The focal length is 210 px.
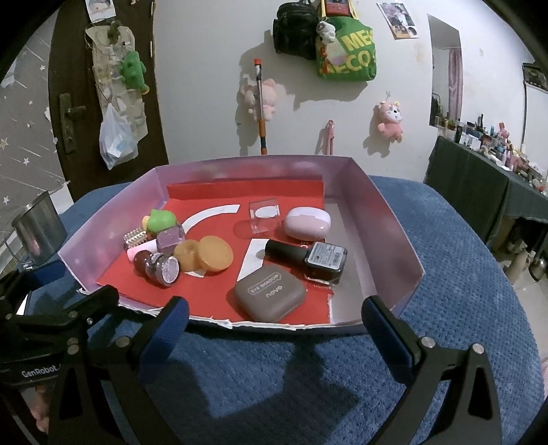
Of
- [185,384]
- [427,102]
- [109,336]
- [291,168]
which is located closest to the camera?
[185,384]

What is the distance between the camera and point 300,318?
0.510ft

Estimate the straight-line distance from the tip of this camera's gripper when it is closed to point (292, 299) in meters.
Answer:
0.028

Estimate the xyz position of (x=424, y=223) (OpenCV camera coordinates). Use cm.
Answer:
(22.4, -2.2, 25.5)

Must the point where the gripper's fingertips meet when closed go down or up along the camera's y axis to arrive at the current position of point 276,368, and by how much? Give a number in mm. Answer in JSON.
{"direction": "down", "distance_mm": 55}

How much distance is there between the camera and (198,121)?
1.101 m

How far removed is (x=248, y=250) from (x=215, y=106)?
3.875ft

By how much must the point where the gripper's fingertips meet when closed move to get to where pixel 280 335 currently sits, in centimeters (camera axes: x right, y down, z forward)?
(0.3, 3.7, 1.7)

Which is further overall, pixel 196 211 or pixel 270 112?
pixel 270 112

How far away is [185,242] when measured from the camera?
0.699 ft

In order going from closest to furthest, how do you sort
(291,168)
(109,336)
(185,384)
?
1. (185,384)
2. (109,336)
3. (291,168)

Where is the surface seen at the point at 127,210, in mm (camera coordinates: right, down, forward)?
(-207, -39, 243)

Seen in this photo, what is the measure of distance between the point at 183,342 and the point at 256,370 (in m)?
0.062

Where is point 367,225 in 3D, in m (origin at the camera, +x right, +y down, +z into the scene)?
(0.099, -0.013, 0.207)

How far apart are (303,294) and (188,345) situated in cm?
10.0

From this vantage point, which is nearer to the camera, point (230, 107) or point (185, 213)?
point (185, 213)

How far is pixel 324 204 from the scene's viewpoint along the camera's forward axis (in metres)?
0.297

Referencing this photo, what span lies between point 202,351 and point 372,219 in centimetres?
19.3

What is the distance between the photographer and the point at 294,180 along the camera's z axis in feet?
0.948

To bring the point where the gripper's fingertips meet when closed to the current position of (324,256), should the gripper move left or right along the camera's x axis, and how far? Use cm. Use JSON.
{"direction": "right", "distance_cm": 4.2}

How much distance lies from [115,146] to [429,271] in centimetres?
106.2

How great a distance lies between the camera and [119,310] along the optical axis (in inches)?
6.32

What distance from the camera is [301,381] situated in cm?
11.8

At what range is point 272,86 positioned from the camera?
0.917m

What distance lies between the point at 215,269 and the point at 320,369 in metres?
0.126

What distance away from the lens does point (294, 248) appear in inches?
7.68

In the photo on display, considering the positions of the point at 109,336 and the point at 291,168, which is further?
the point at 291,168
